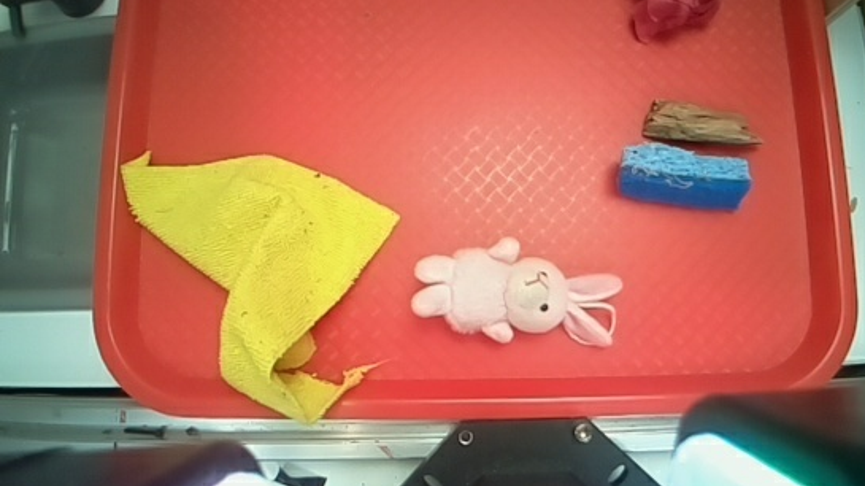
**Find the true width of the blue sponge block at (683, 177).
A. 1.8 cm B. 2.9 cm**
B

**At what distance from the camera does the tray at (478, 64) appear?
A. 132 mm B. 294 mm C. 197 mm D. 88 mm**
B

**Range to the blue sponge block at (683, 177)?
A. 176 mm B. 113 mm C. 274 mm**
C

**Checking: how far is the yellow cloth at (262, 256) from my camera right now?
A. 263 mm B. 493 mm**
A

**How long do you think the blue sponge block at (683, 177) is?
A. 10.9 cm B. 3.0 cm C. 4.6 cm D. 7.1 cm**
D

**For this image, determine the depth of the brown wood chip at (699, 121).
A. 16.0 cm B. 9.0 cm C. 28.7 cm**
C

